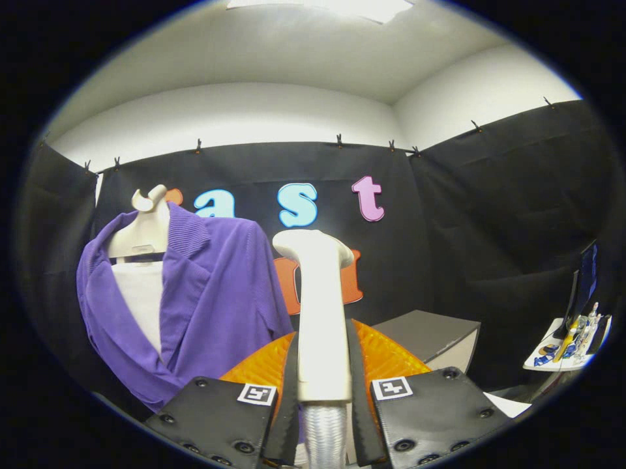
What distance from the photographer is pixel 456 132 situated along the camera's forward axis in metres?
1.336

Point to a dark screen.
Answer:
(583, 283)

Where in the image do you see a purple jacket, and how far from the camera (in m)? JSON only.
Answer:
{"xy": [215, 293], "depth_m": 0.287}

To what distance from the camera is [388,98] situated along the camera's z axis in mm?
1887

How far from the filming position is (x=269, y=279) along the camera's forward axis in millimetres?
345

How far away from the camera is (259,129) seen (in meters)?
1.369

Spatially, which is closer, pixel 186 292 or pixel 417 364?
pixel 417 364

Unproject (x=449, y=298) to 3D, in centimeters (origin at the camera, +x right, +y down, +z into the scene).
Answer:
(86.2, 45.7, 109.8)

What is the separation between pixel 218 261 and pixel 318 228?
75.9cm

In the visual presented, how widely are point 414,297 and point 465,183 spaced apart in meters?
0.866

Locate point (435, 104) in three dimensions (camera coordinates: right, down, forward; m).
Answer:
(1.167, -1.503, 1.459)

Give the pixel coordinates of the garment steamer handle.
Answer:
(321, 319)

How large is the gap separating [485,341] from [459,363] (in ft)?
2.565

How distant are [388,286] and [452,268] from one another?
1.503 feet

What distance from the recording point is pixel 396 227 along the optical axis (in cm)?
117.3

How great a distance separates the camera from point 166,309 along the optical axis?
24.9 cm

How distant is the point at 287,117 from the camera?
148.4 cm

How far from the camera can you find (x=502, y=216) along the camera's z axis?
825mm

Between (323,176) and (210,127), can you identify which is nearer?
(323,176)

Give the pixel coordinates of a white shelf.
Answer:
(543, 348)

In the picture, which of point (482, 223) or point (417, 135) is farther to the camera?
point (417, 135)

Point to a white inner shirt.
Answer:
[140, 293]
